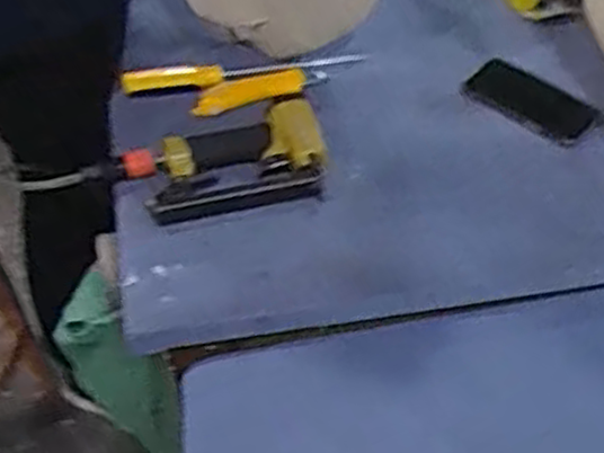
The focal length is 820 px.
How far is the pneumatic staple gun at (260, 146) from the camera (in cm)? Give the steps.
Edges: (144, 206), (325, 145)
Real size ≈ 21.3 cm
Apparent size = √((325 − 144)² + (206 − 145)²) = 191 px
Distance from the camera = focal length × real size / apparent size = 820 × 21.3 / 191 = 91.4 cm
